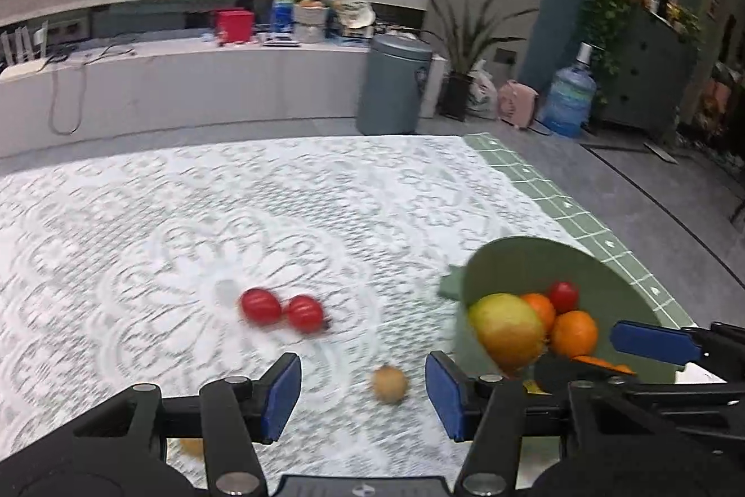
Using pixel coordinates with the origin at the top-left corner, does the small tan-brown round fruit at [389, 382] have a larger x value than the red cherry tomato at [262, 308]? yes
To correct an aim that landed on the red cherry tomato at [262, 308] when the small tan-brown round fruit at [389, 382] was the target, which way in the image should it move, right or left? right
